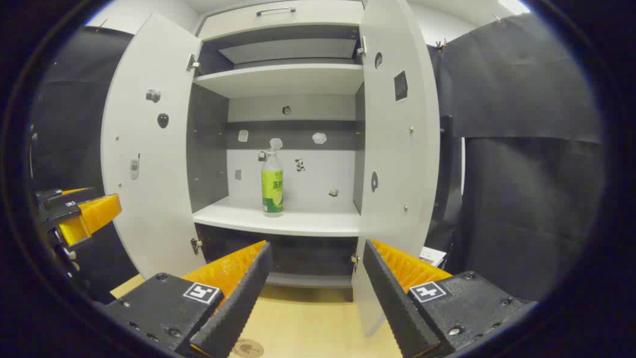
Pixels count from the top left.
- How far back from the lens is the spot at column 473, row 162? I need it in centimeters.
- roughly 72.9 cm
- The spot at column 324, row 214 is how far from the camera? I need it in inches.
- roughly 22.2 in
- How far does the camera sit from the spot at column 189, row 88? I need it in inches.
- roughly 15.0 in
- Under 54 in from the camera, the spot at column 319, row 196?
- yes
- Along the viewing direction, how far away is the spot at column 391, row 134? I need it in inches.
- roughly 10.3 in
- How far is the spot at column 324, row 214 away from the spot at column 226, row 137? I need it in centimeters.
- roughly 48.8 cm
